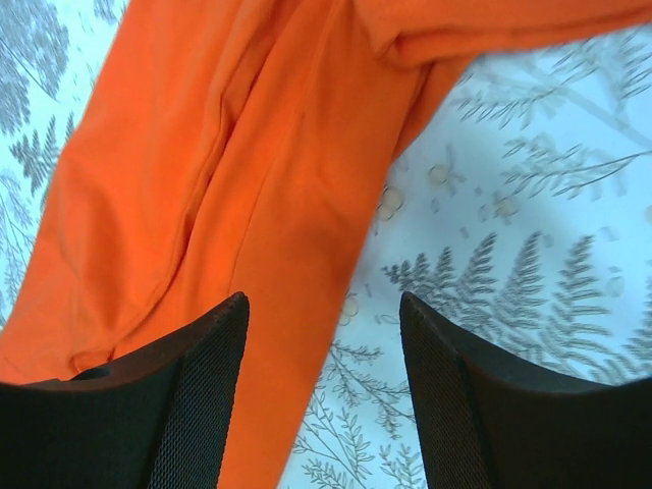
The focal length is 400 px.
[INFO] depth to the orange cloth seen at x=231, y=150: 19.8 cm.
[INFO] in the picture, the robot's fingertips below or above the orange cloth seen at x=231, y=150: Below.
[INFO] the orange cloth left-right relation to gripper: Left.
